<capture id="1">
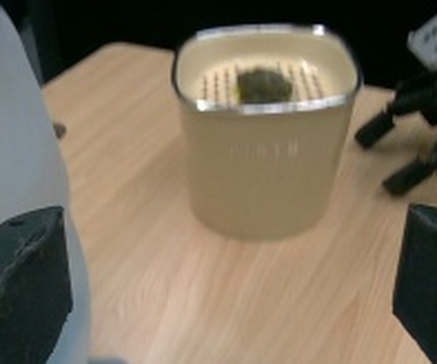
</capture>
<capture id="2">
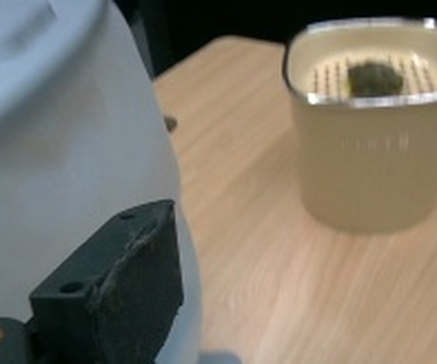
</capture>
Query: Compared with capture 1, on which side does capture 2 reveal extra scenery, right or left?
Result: Left.
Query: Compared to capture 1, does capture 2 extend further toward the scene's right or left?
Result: Left.
